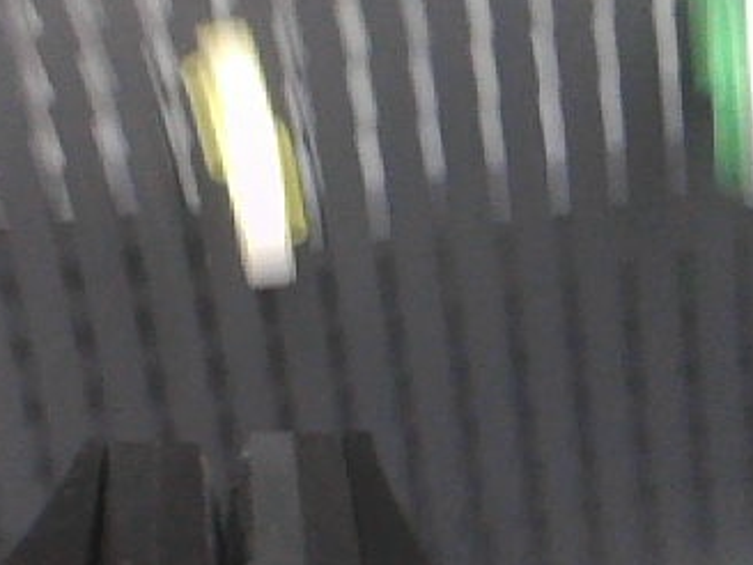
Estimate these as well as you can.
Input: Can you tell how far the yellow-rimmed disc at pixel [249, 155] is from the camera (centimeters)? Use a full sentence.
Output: Relative to the camera, the yellow-rimmed disc at pixel [249, 155] sits at a depth of 27.7 cm.
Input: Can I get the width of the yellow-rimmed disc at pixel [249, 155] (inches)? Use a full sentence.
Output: Side to side, the width of the yellow-rimmed disc at pixel [249, 155] is about 0.9 in.
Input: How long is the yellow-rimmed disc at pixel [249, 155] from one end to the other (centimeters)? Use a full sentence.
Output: Based on the photo, the length of the yellow-rimmed disc at pixel [249, 155] is estimated at 6.8 cm.
